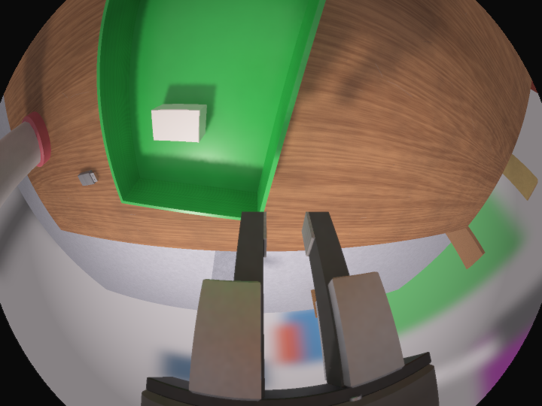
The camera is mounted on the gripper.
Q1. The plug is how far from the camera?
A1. ~149 millimeters

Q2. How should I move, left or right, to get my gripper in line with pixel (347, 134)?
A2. right

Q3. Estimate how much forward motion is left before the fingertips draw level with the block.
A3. ~56 millimeters

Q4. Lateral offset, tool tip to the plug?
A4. left: 250 millimeters

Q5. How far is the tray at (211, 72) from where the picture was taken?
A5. ~110 millimeters

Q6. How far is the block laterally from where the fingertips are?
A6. left: 77 millimeters

